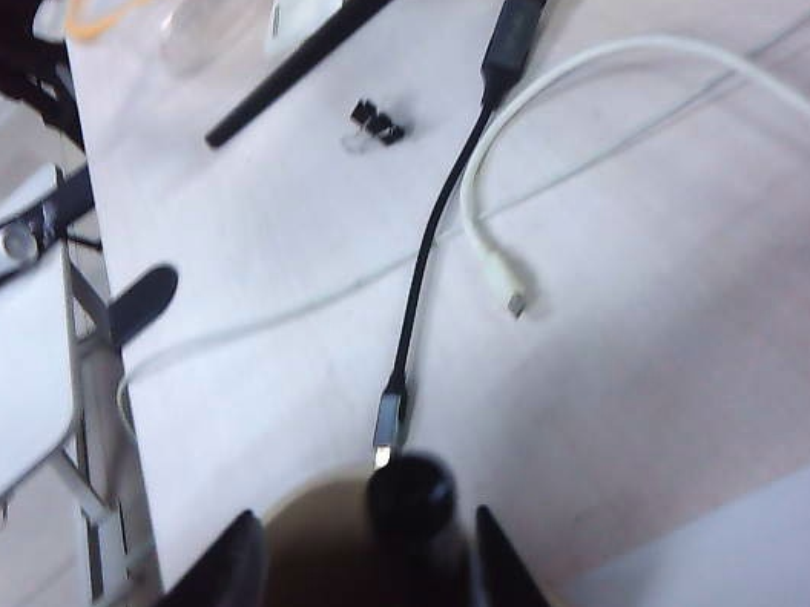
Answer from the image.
Determine whether the binder clip is within 70 cm of the end-effector fingertips. Format: JSON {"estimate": true}
